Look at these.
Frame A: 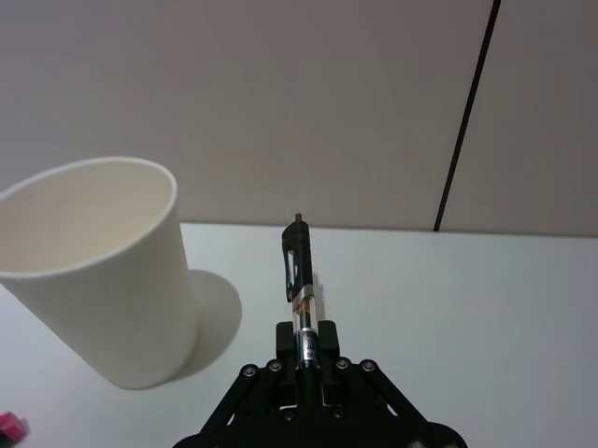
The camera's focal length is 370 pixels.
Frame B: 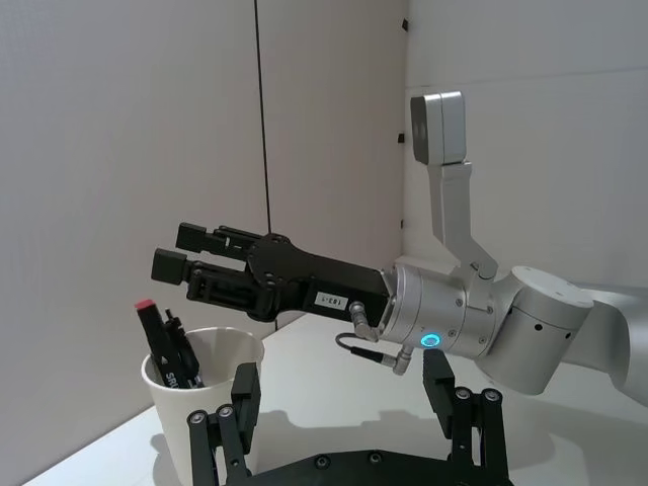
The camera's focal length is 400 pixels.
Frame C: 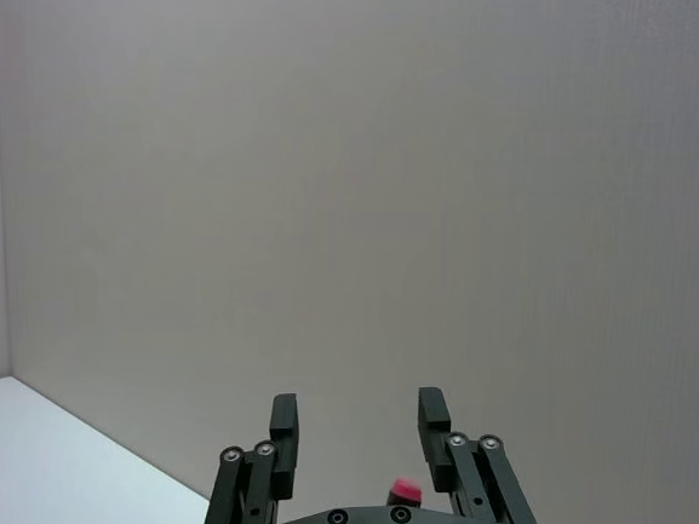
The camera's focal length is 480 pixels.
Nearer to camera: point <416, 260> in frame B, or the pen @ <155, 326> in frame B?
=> pen @ <155, 326> in frame B
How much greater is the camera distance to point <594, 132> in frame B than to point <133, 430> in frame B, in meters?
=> 0.222
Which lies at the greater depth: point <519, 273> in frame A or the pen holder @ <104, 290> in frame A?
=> point <519, 273> in frame A
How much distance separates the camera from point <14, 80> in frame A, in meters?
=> 0.269
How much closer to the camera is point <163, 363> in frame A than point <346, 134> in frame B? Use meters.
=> 0.432
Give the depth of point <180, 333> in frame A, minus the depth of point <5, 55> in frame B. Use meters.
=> -0.072
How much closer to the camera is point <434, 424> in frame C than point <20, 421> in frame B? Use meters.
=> 0.174
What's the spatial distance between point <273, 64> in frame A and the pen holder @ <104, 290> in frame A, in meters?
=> 0.173
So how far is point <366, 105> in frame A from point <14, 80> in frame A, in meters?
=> 0.258
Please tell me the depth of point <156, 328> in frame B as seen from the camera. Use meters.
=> 0.279
